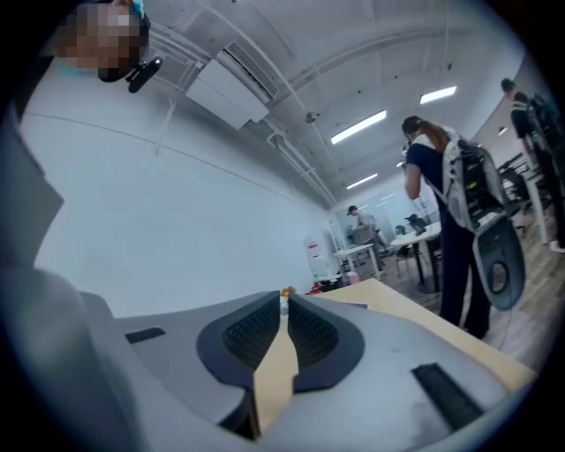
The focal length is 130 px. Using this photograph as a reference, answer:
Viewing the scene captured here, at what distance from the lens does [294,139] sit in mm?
2855

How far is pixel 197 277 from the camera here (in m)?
0.83

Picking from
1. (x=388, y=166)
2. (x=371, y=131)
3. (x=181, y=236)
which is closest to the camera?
(x=181, y=236)

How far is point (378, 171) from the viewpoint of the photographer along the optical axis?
4782mm

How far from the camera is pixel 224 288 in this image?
3.200ft

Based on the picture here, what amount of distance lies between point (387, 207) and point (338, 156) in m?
2.73

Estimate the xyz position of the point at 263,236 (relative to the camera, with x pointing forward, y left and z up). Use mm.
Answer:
(1667, 249, -166)

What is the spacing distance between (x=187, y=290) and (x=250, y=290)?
0.58m

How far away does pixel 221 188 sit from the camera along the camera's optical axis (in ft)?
4.49

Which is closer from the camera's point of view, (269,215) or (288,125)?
(269,215)

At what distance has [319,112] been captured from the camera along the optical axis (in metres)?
2.50

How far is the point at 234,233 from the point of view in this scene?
129.8 cm

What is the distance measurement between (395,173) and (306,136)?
4192mm

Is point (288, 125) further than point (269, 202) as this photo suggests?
Yes

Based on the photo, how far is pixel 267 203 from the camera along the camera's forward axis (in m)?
2.07

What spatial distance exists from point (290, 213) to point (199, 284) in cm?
203.2

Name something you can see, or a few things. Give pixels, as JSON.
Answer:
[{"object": "person", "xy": [450, 220]}]

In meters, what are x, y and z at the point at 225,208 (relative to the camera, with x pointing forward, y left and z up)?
(1.324, 0.602, 0.149)
